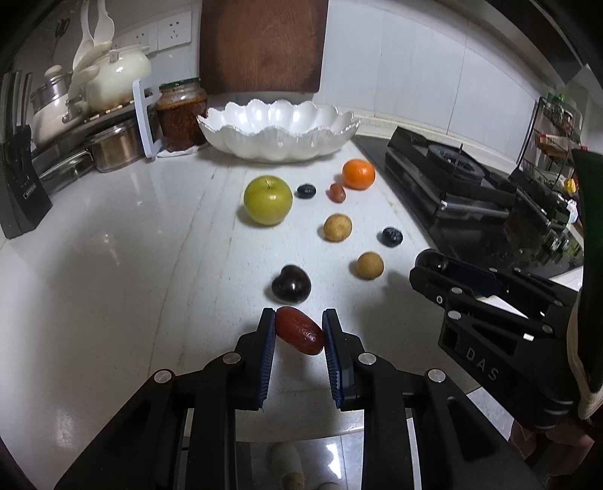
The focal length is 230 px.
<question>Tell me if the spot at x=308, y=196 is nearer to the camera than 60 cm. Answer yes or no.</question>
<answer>yes</answer>
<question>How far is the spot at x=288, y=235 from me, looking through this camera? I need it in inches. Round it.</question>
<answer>9 in</answer>
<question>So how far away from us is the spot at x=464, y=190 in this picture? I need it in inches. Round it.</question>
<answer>10 in</answer>
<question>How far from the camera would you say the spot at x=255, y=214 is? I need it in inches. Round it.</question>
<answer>8 in</answer>
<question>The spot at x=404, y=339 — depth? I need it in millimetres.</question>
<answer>153 mm</answer>
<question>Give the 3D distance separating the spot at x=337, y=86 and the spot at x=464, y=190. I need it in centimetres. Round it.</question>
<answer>39 cm</answer>
